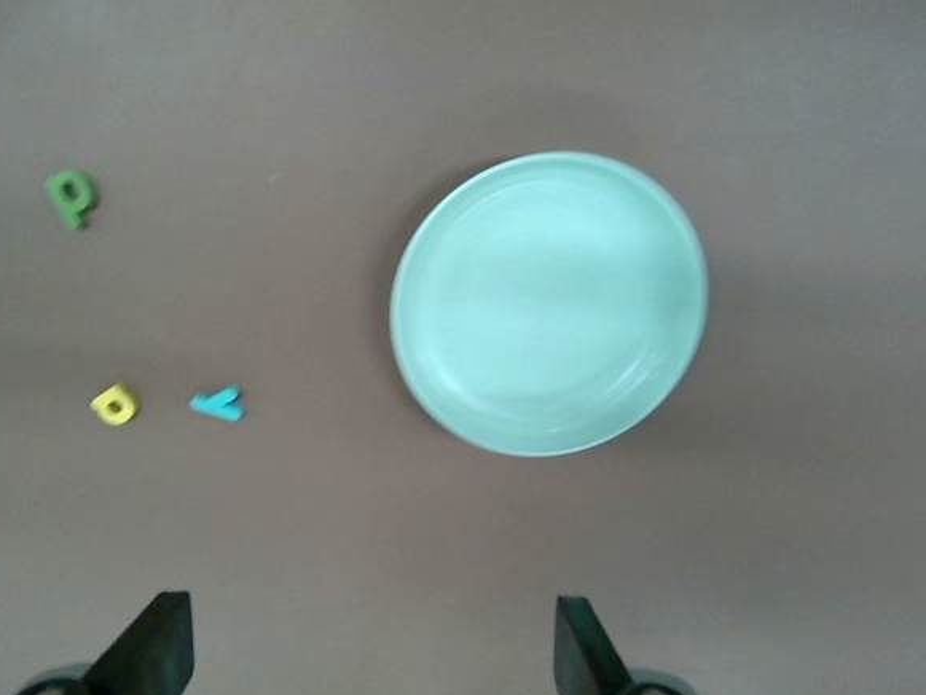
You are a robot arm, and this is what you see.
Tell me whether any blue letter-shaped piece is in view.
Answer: Yes, there is a blue piece shaped like a Y.
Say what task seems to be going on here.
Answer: Possibly moving toy letters onto a plate
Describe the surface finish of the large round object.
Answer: It is smooth and glossy, with soft light reflections and no printed pattern.
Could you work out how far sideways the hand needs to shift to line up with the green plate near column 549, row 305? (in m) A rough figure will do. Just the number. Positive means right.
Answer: 0.10
